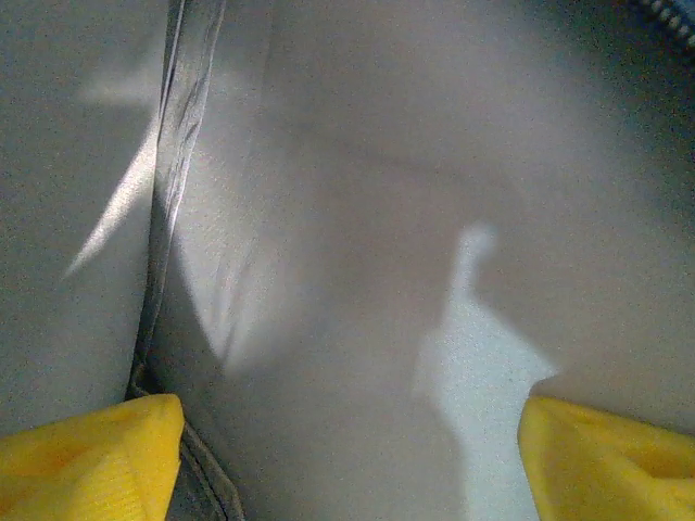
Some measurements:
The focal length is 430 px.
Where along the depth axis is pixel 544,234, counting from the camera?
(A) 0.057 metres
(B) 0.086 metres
(B)
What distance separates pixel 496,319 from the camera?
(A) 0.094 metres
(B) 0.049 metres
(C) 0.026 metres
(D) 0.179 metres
(A)
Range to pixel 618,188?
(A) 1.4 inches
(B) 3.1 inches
(B)
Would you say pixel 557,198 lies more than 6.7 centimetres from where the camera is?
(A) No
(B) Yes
(B)
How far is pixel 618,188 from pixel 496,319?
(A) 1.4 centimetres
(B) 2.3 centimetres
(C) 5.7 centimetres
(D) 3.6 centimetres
(D)
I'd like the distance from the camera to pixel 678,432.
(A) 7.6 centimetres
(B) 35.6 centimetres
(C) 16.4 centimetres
(A)
